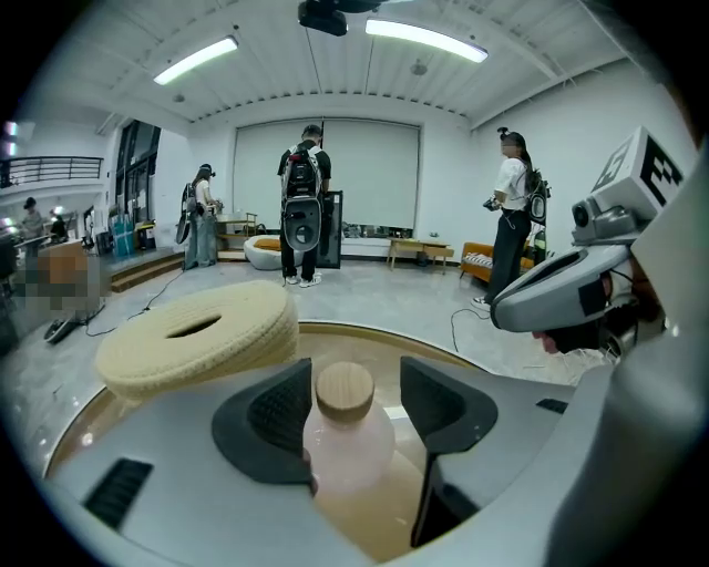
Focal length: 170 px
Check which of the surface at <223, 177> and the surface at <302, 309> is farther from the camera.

the surface at <223, 177>

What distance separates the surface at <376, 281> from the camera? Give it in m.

2.01 m

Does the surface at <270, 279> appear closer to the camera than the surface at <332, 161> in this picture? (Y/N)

Y

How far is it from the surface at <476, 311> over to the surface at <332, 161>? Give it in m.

3.21 m

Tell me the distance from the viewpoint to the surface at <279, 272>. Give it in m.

2.13 m

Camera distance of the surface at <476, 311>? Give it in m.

1.36 m

